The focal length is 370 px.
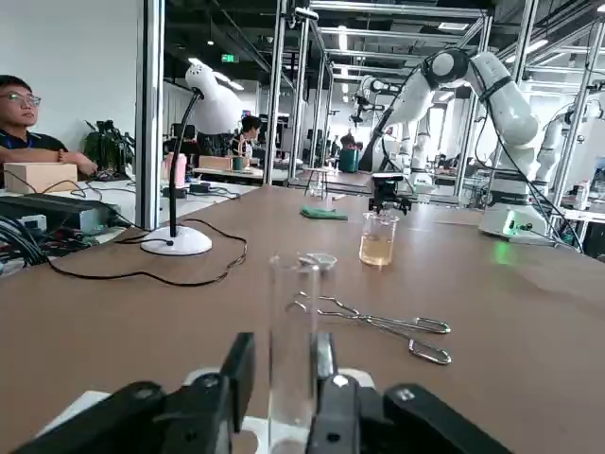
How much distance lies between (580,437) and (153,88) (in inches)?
34.16

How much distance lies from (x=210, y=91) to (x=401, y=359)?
593mm

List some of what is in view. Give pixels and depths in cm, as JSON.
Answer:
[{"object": "test tube", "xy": [292, 340], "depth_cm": 13.3}]

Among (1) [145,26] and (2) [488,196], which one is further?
(2) [488,196]

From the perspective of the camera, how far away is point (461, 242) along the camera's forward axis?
1069 millimetres

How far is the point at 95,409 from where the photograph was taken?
0.314 ft

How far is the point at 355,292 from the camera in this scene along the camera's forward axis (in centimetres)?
60.0

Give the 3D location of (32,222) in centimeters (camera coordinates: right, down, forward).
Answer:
(-51.3, -1.8, 68.6)

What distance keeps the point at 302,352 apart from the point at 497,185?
1270 mm

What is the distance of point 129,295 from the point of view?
0.51 meters

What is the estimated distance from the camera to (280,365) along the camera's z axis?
0.13 meters

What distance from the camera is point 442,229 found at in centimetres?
124.6

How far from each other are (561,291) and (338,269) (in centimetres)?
43.9

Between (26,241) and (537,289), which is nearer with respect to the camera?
(26,241)

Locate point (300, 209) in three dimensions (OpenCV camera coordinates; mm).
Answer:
(-15, -84, 1361)

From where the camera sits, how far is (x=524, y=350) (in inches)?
18.24

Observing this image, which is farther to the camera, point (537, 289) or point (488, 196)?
point (488, 196)

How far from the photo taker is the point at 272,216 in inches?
46.56
